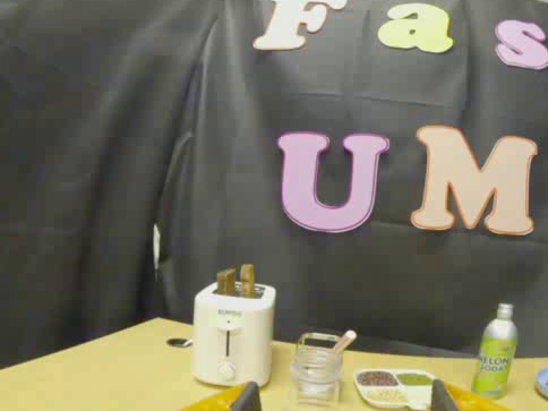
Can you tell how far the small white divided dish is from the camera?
That's 507 millimetres.
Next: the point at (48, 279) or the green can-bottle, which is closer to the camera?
The green can-bottle is nearer the lens.
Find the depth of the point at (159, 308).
Somewhere near 992 millimetres.
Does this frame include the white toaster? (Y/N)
Y.
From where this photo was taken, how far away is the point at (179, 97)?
It's roughly 1037 millimetres from the lens.
